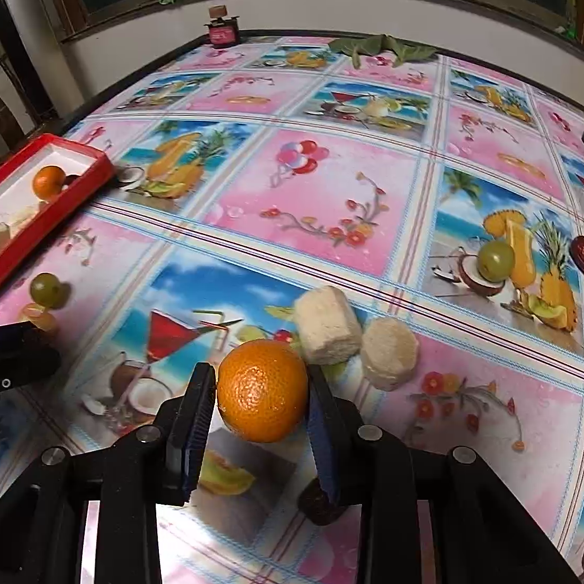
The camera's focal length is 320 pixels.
To tow the green fruit at (x=497, y=258) farther from the orange at (x=263, y=382), which way should the robot drag it, left or right?
right
Tap the orange at (x=263, y=382) on its left side, camera view. Does the orange at (x=263, y=382) end up closer or farther, relative to the green fruit at (x=497, y=258)?
closer
